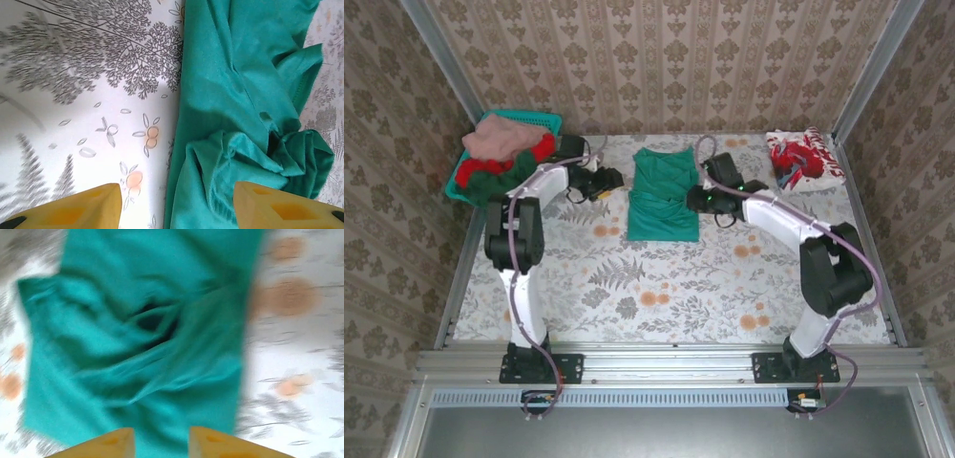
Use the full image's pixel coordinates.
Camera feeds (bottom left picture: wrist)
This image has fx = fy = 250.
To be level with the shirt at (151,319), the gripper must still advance 12cm.
